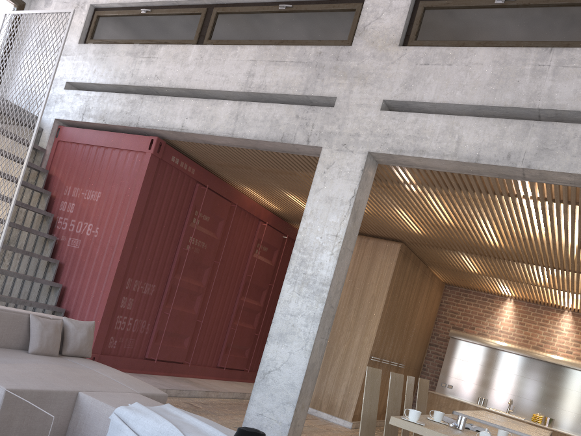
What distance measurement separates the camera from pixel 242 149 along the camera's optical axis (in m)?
7.19

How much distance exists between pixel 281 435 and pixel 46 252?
428 cm

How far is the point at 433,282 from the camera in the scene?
1198cm

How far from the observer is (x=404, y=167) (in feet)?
20.3

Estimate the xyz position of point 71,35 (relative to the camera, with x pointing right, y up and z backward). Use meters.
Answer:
(-3.18, 2.63, -8.66)

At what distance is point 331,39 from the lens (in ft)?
22.0

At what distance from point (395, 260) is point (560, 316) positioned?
184 inches

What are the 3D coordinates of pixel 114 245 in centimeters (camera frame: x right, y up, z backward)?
(-227, -35, -731)

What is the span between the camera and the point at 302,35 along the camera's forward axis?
6.90 metres

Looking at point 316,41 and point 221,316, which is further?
point 221,316

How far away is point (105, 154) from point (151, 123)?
2.94 ft

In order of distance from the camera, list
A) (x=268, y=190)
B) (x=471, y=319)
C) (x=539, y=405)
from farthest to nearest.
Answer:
(x=471, y=319), (x=539, y=405), (x=268, y=190)

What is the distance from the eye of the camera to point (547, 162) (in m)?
5.15

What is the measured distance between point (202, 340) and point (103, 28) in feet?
15.9

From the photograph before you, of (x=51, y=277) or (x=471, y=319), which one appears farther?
(x=471, y=319)

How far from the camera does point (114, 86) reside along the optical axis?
8.03 metres

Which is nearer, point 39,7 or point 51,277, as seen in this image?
point 51,277

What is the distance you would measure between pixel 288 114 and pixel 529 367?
804cm

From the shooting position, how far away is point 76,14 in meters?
8.74

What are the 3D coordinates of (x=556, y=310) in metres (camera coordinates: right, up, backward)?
(5.56, -1.93, -11.91)

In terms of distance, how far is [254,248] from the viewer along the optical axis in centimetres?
987

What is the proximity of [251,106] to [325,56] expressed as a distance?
99 centimetres

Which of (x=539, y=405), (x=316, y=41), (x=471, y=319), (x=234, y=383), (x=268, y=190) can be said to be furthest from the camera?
(x=471, y=319)
